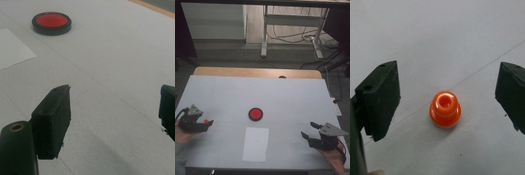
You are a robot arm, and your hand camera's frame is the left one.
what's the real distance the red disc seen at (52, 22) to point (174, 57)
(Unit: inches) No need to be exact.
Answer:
9 in
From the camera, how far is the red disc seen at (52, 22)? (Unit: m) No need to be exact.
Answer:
0.29 m
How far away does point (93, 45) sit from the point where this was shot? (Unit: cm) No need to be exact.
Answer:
26 cm
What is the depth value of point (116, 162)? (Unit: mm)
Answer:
136 mm
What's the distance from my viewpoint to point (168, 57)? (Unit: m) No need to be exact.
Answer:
0.25 m
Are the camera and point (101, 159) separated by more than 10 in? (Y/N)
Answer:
N
